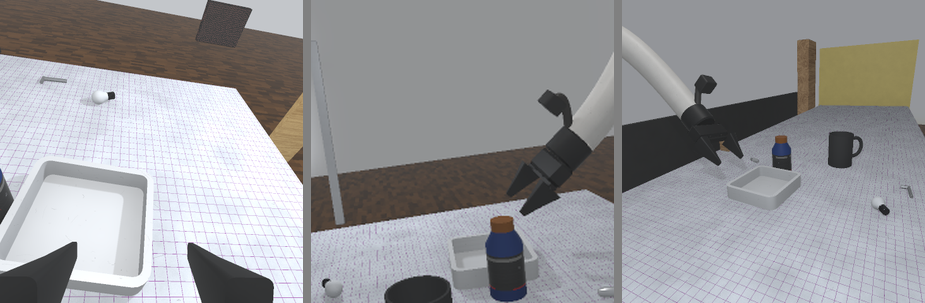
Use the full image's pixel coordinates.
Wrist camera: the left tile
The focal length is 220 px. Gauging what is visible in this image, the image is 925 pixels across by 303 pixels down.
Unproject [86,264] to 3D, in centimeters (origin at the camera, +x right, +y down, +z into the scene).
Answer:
(-6.0, 10.3, 19.6)

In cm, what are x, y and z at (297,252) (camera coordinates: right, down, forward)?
(16.4, 11.5, 25.6)

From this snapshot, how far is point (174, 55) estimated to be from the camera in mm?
2534

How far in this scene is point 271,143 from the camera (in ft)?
1.330

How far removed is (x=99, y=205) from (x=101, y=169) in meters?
0.040

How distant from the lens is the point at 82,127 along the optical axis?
33.1 centimetres

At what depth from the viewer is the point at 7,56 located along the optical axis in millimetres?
440

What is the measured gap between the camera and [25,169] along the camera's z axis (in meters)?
0.256

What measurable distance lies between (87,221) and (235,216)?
17.7cm

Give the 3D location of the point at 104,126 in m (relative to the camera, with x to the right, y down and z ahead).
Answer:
(-0.077, -0.040, 0.344)

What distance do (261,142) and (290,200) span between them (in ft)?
0.400

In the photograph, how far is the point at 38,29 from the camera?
2.319m

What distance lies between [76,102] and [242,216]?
0.310 meters

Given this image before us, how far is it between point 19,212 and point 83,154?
114 millimetres

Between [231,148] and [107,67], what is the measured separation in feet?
6.096

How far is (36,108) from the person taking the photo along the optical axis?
34.2 centimetres

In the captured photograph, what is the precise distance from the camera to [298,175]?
1.421 meters

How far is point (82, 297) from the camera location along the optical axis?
181mm
